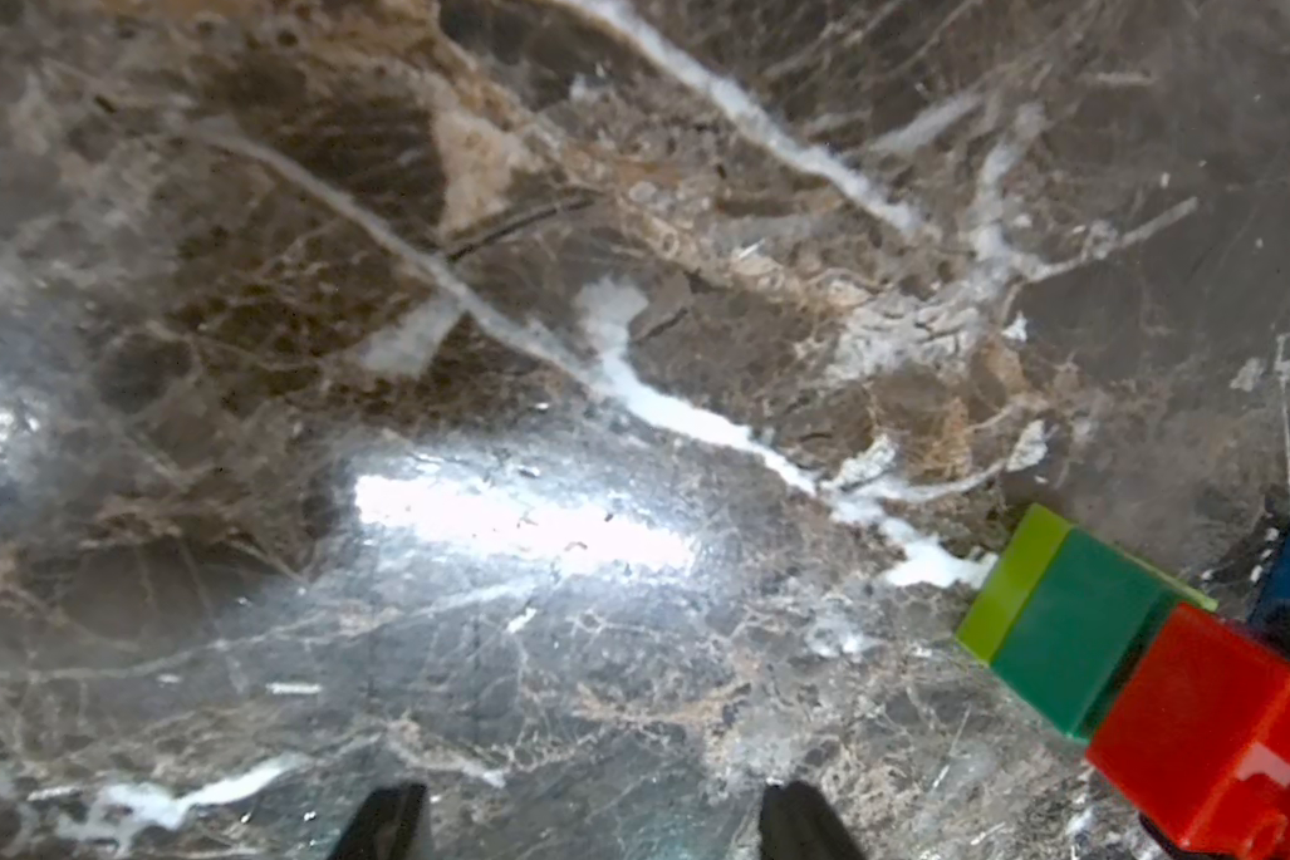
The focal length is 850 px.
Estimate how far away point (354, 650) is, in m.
0.126
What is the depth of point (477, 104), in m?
0.107
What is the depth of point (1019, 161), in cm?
14.3
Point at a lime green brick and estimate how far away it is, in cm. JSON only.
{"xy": [1041, 527], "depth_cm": 16.9}
